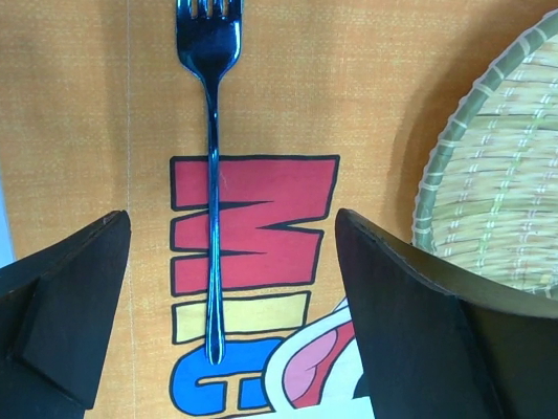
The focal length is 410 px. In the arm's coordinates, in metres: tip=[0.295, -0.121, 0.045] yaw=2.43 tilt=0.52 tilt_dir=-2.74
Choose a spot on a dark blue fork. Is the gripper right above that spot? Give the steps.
Dark blue fork: at (210, 136)
Going straight down, the gripper lands at: (215, 187)
Gap right in the picture ~ -0.002 m
Gap up in the picture ~ 0.024 m
Picture right, in the arm's axes = (cos(yaw), sin(yaw)) = (cos(2.43), sin(2.43)) = (-0.757, 0.653)
Picture up, in the arm's axes = (-sin(yaw), cos(yaw)) = (-0.653, -0.757)
Move = gap right * picture right + gap up * picture up = -0.002 * (-0.757, 0.653) + 0.024 * (-0.653, -0.757) = (-0.014, -0.019) m
Target = tip + move = (0.295, -0.121) + (-0.014, -0.019) = (0.281, -0.140) m
Distance to move = sqrt((-0.014)**2 + (-0.019)**2) = 0.024 m
Lined up (within 0.02 m)? 0.024 >= 0.02, so no
